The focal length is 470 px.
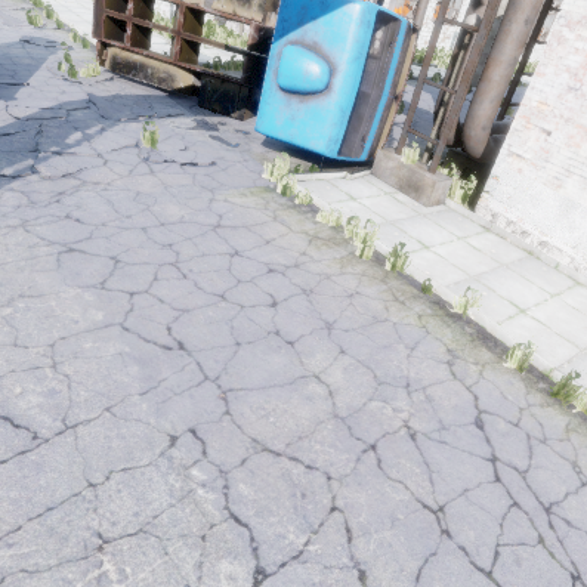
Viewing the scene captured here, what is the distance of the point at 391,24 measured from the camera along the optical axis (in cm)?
944

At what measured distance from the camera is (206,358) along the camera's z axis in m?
5.25

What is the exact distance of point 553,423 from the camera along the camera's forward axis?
211 inches

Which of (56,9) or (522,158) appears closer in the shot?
(522,158)

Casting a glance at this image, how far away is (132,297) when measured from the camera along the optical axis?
588 centimetres

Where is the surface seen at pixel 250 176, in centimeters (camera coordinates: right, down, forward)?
(-84, -234, 961)

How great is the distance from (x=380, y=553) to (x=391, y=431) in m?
1.30

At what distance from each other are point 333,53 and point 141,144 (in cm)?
421

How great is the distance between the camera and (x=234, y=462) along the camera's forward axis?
4258 mm

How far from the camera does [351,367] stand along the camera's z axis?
18.2 ft

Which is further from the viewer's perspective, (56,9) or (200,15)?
(56,9)

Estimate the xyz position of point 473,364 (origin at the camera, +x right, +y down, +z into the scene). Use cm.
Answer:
(233, 91, 597)

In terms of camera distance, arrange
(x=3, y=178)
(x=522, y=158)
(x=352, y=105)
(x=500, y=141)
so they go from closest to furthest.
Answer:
(x=3, y=178)
(x=522, y=158)
(x=352, y=105)
(x=500, y=141)

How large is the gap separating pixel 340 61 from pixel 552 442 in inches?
293

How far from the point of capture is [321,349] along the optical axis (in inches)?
224

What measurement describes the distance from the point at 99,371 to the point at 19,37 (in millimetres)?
14992

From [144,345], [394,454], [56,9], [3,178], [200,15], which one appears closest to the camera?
[394,454]

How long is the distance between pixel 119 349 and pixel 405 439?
3.17m

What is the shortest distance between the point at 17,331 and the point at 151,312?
4.53ft

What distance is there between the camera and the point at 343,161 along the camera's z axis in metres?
11.4

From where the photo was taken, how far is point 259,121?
9.97 metres

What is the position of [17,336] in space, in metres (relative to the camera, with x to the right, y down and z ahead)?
(-2.88, 0.45, 5.05)
